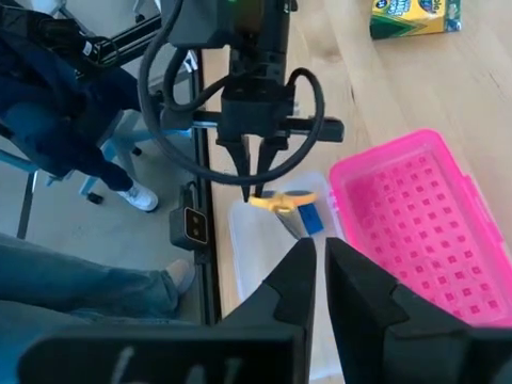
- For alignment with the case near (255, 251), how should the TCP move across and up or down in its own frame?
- left 5.6 cm and down 17.3 cm
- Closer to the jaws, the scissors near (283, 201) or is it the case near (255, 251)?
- the scissors
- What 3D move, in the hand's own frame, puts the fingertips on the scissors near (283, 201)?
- left 1.8 cm, down 8.7 cm and forward 25.2 cm
